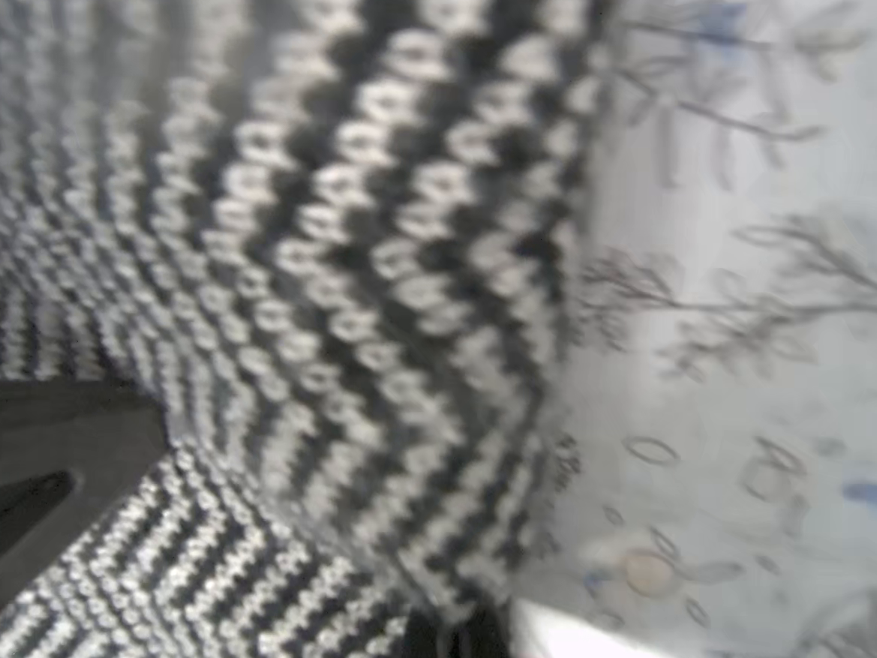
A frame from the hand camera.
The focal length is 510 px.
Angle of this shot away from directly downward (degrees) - 29 deg
